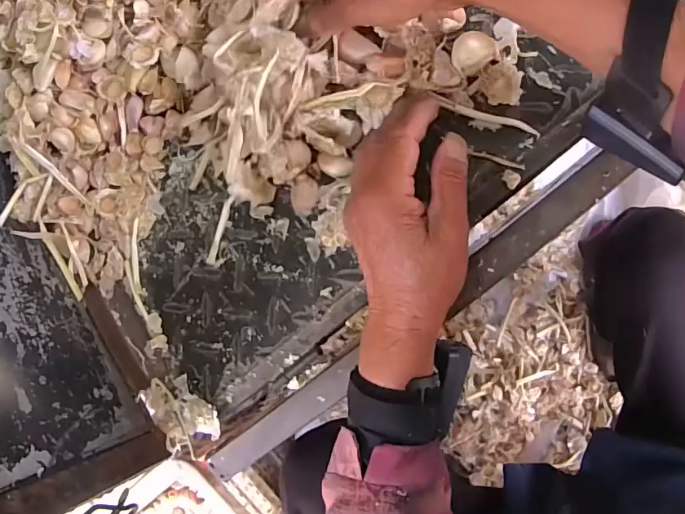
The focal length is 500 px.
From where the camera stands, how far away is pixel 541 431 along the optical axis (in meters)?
0.69

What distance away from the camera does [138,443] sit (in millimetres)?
340

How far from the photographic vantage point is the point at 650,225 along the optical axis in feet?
1.09

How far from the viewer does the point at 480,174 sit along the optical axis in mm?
316

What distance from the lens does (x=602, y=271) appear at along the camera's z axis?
1.237 ft

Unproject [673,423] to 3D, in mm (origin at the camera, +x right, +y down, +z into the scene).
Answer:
(272, 136, 333)

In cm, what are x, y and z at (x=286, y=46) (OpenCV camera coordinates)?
(-3.7, -13.1, 29.3)

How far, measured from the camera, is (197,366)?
382 millimetres

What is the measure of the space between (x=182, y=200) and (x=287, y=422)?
196 millimetres

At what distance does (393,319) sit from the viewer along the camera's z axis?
279mm

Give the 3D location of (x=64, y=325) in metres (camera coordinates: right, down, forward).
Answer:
(-0.221, 0.051, 0.350)

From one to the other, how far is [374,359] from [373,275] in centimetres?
5.0

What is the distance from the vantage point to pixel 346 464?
0.966 ft

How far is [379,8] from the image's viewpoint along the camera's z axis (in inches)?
9.85

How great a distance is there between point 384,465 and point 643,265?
0.24m

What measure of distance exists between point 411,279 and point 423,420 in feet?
0.28

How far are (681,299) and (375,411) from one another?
242 mm
